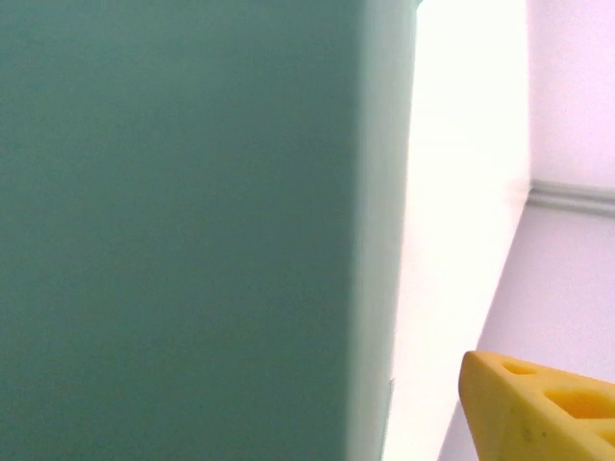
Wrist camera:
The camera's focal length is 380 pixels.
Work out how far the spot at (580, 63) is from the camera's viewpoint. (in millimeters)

480 millimeters.

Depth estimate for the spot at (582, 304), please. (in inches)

22.4 inches.

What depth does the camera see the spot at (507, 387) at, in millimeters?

74 millimeters.

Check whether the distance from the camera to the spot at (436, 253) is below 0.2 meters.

No.

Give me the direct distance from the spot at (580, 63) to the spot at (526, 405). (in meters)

0.573 meters.

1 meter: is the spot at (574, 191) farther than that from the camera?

No.

